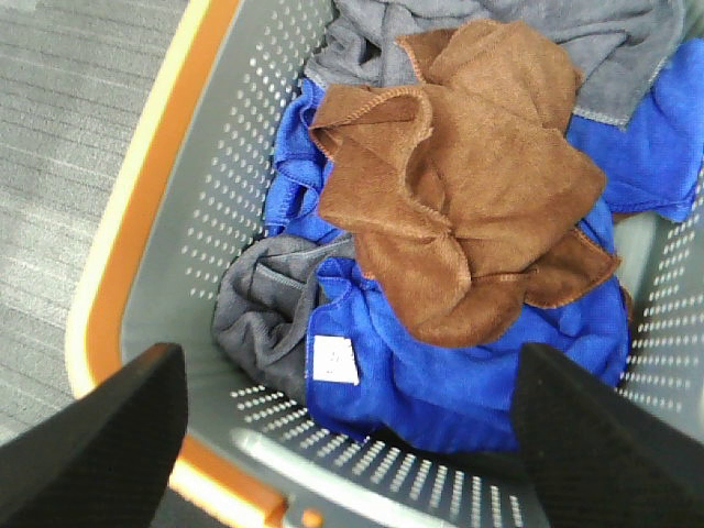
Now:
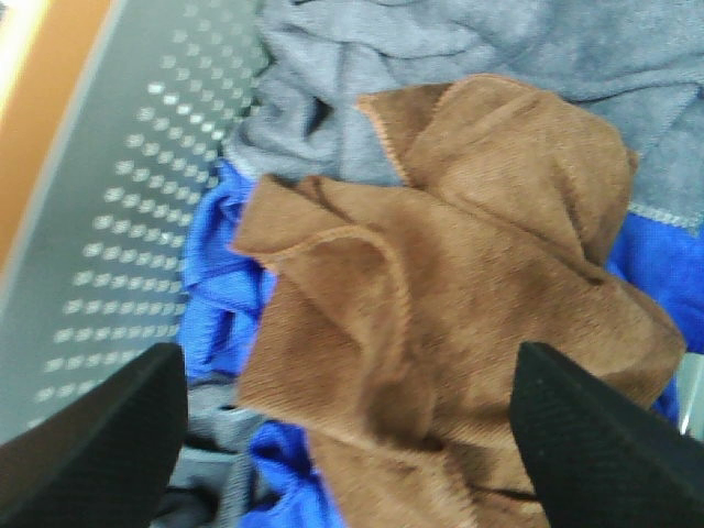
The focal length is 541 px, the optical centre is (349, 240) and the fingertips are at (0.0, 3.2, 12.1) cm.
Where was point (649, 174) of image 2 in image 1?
[592, 90]
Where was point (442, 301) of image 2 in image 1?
[451, 152]
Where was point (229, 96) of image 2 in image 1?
[309, 35]
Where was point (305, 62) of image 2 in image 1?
[360, 15]
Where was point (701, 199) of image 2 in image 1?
[627, 106]
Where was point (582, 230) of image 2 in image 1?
[542, 114]
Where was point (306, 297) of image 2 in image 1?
[363, 148]
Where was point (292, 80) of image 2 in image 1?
[351, 27]
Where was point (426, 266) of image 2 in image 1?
[440, 130]
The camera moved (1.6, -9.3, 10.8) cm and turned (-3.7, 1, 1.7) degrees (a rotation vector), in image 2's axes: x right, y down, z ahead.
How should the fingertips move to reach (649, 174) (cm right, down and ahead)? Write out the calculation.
Same point in image 1: (592, 90)
Lens distortion: small
Without the rotation = (592, 90) rotated by (3.7, -1, -1.7) degrees = (581, 46)
Disparity in y = 46 − 174 = -128 px
Pixels from centre = 46 − 240 = -194 px
Depth = (focal length × move down − pixels from centre × move ahead) ÷ disparity = (541 × (-9.3) − (-194) × 10.8) ÷ (-128) = (-5031.3 − (-2095.2)) ÷ (-128) = -2936.1 ÷ (-128) = 22.9 cm
Right of the camera ≈ 12.5 cm
Down from the camera ≈ -2.7 cm
Offset = (right, down, depth) − fingertips = (12.5, -2.7, 22.9) − (0.0, 3.2, 12.1) = (12.5, -5.9, 10.8) cm
Would the fingertips close on that exact spot? no
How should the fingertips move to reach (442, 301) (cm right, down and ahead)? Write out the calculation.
Same point in image 1: (451, 152)
Lens distortion: small
Without the rotation = (451, 152) rotated by (3.7, -1, -1.7) degrees = (439, 113)
Disparity in y = 113 − 301 = -188 px
Pixels from centre = 113 − 240 = -127 px
Depth = (focal length × move down − pixels from centre × move ahead) ÷ disparity = (541 × (-9.3) − (-127) × 10.8) ÷ (-188) = (-5031.3 − (-1371.6)) ÷ (-188) = -3659.7 ÷ (-188) = 19.5 cm
Right of the camera = (x − centre x) × depth ÷ focal length = (442 − 349) × 19.5 ÷ 541 = 3.4 cm
Down from the camera = (y − centre y) × depth ÷ focal length = (301 − 240) × 19.5 ÷ 541 = 2.2 cm
Offset = (right, down, depth) − fingertips = (3.4, 2.2, 19.5) − (0.0, 3.2, 12.1) = (3.4, -1.0, 7.4) cm
Would the fingertips close on that exact spot? no
